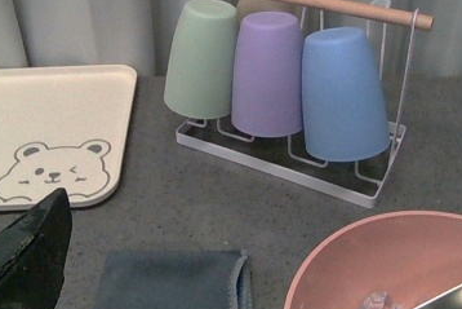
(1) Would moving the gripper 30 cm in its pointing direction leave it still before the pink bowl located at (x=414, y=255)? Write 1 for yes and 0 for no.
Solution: 0
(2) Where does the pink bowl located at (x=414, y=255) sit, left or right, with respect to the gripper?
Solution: The pink bowl located at (x=414, y=255)? right.
